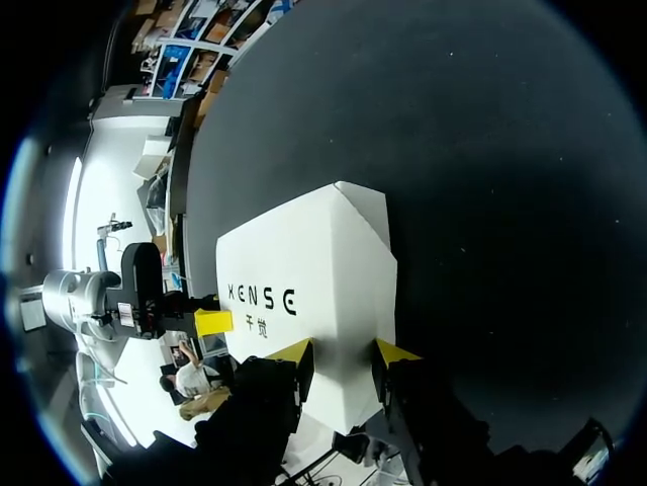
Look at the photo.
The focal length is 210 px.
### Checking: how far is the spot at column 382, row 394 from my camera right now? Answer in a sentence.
It's roughly 7.9 cm from the lens.

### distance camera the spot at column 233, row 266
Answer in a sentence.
It's 18.5 cm away.

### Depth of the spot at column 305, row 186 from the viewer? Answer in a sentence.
It's 17.4 cm away.

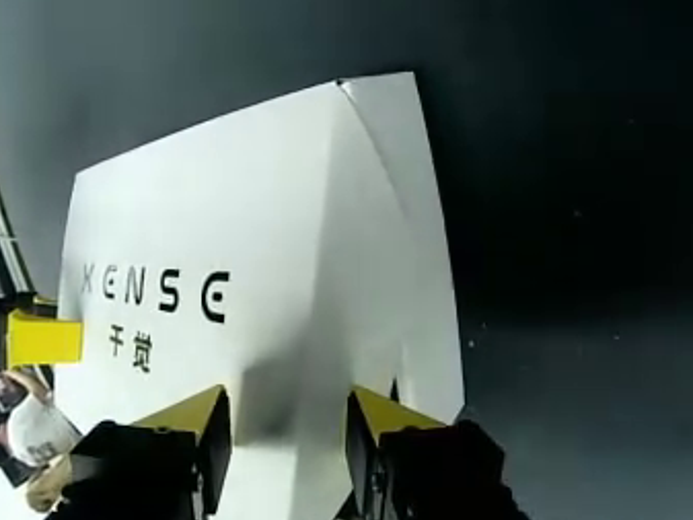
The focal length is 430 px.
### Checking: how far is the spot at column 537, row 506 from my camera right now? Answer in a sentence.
It's roughly 18.3 cm from the lens.

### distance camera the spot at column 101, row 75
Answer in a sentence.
It's 24.3 cm away.

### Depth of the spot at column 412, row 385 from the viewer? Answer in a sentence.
It's 14.8 cm away.

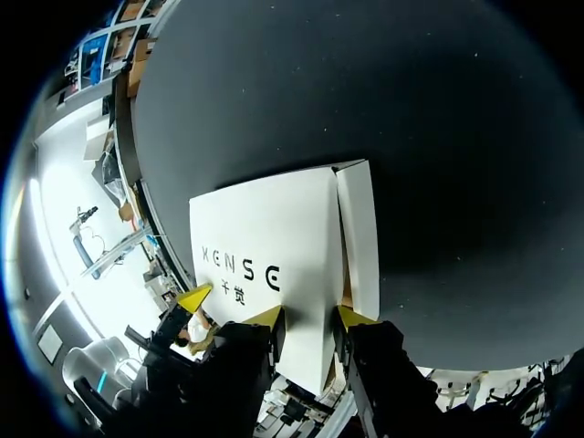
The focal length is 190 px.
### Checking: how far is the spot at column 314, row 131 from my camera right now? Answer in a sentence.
It's roughly 12.1 cm from the lens.

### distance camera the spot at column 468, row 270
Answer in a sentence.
It's 9.8 cm away.

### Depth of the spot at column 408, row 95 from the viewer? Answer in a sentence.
It's 7.6 cm away.

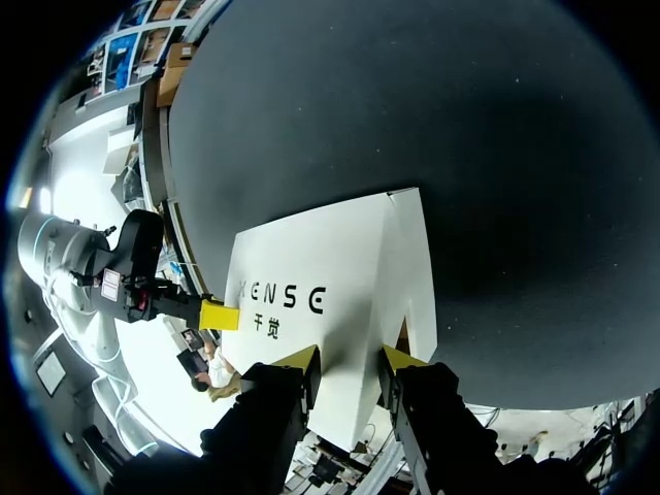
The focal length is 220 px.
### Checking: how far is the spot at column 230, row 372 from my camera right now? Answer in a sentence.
It's roughly 191.4 cm from the lens.

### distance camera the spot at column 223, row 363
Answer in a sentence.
It's 189.7 cm away.

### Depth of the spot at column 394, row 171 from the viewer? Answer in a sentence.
It's 14.3 cm away.

